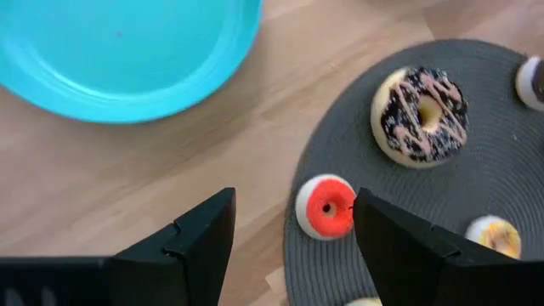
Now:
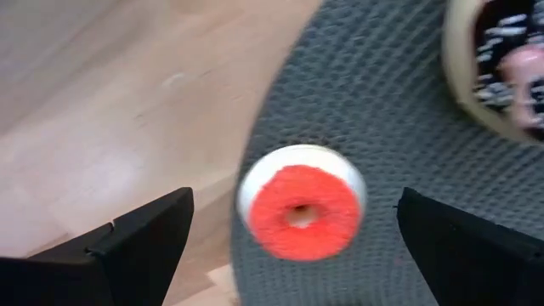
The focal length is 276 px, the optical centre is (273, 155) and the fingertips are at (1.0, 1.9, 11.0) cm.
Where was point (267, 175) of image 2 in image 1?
[313, 186]
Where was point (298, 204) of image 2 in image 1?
[329, 199]
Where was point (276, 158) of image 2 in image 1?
[314, 179]
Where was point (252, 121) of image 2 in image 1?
[295, 169]
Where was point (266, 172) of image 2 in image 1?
[311, 185]
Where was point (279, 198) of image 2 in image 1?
[319, 197]
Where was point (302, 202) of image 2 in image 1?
[329, 199]
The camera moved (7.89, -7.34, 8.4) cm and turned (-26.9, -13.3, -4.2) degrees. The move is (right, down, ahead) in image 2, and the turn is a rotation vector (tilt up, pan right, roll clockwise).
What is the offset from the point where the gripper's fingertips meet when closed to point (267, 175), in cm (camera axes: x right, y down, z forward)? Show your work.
In image 1: (313, 186)
Lens distortion: small
Without the rotation = (313, 186) rotated by (26.9, 13.3, 4.2) degrees = (390, 55)
Disparity in x = 390 − 267 = 123 px
Pixels from centre = 390 − 273 = 117 px
Depth = (focal length × move right − pixels from centre × move ahead) / disparity = (276 × 7.89 − 117 × 8.4) / 123 = (2177.64 − 982.8) / 123 = 1194.84 / 123 = 9.7 cm
Right of the camera = (x − centre x) × depth / focal length = (267 − 273) × 9.7 / 276 = -0.2 cm
Down from the camera = (y − centre y) × depth / focal length = (175 − 155) × 9.7 / 276 = 0.7 cm
Offset = (right, down, depth) − fingertips = (-0.2, 0.7, 9.7) − (1.0, 1.9, 11.0) = (-1.2, -1.2, -1.3) cm
Between the fingers? maybe
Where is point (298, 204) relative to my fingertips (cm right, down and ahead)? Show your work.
In image 1: (329, 199)
Lens distortion: small
Without the rotation = (329, 199) rotated by (26.9, 13.3, 4.2) degrees = (406, 71)
Disparity in y = 71 − 204 = -133 px
Pixels from centre = 71 − 155 = -84 px
Depth = (focal length × move down − pixels from centre × move ahead) / disparity = (276 × (-7.34) − (-84) × 8.4) / (-133) = (-2025.84 − (-705.6)) / (-133) = -1320.24 / (-133) = 9.9 cm
Right of the camera = (x − centre x) × depth / focal length = (298 − 273) × 9.9 / 276 = 0.9 cm
Down from the camera = (y − centre y) × depth / focal length = (204 − 155) × 9.9 / 276 = 1.8 cm
Offset = (right, down, depth) − fingertips = (0.9, 1.8, 9.9) − (1.0, 1.9, 11.0) = (-0.1, -0.1, -1.1) cm
Between the fingers? yes
